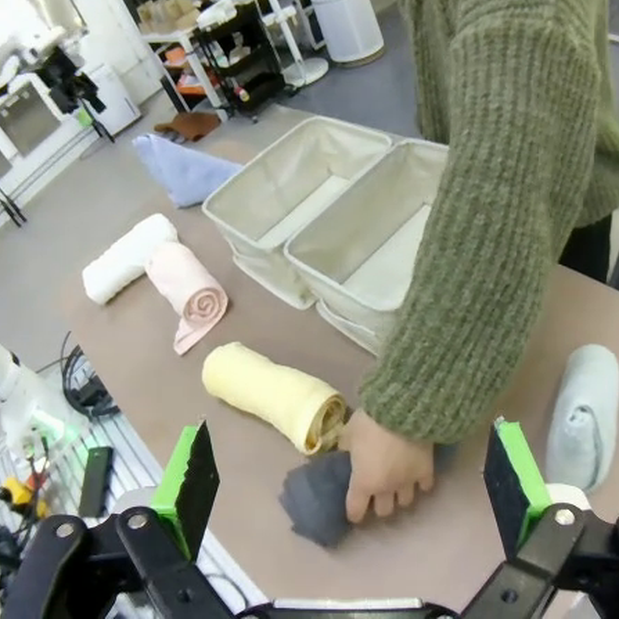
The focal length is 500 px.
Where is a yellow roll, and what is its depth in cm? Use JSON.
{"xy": [306, 410], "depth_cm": 57.3}
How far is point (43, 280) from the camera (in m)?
2.811
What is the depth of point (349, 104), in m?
2.948
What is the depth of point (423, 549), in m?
0.513
